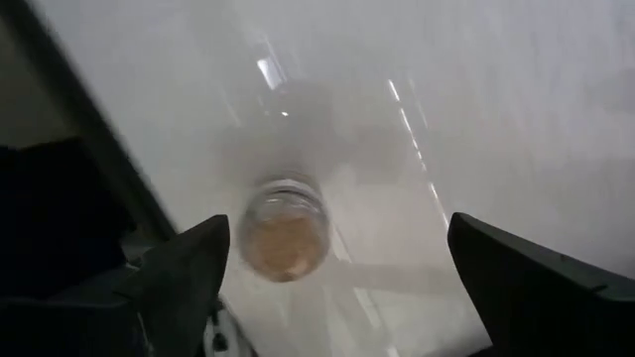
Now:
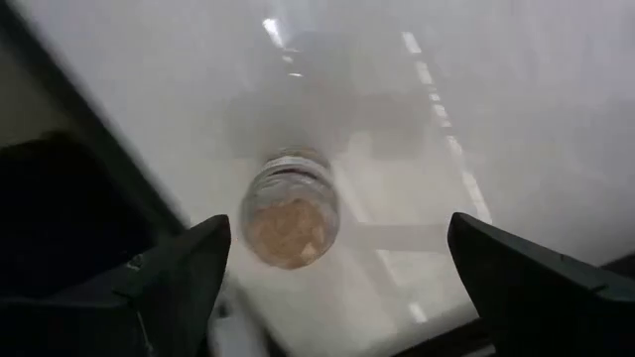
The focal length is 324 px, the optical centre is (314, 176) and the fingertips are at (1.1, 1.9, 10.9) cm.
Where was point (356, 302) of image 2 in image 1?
[337, 340]
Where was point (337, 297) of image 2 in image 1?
[320, 332]
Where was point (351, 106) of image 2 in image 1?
[336, 141]
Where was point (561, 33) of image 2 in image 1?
[525, 95]
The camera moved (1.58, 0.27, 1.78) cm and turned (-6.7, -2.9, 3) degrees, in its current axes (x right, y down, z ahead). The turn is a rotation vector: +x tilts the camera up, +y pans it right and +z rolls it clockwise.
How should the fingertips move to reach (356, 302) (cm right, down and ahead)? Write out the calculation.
In image 1: (337, 340)
Lens distortion: small
With the camera's turn undone = (337, 340) rotated by (6.7, 2.9, -3) degrees = (359, 294)
Shift in y = 294 - 302 = -8 px, too small to triangulate
Estimated depth ≈ 19.8 cm
Right of the camera = (x - centre x) * depth / focal length = (356 - 314) * 19.8 / 324 = 2.6 cm
Down from the camera = (y - centre y) * depth / focal length = (302 - 176) * 19.8 / 324 = 7.7 cm
Offset = (right, down, depth) - fingertips = (2.6, 7.7, 19.8) - (1.1, 1.9, 10.9) = (1.5, 5.8, 8.9) cm
Is that point where the fingertips would close? no
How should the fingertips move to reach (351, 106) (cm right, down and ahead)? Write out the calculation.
In image 1: (336, 141)
Lens distortion: small
With the camera's turn undone = (336, 141) rotated by (6.7, 2.9, -3) degrees = (350, 100)
Shift in y = 100 - 106 = -6 px, too small to triangulate
Estimated depth ≈ 16.1 cm
Right of the camera = (x - centre x) * depth / focal length = (351 - 314) * 16.1 / 324 = 1.8 cm
Down from the camera = (y - centre y) * depth / focal length = (106 - 176) * 16.1 / 324 = -3.5 cm
Offset = (right, down, depth) - fingertips = (1.8, -3.5, 16.1) - (1.1, 1.9, 10.9) = (0.7, -5.4, 5.2) cm
Is that point where the fingertips would close? no
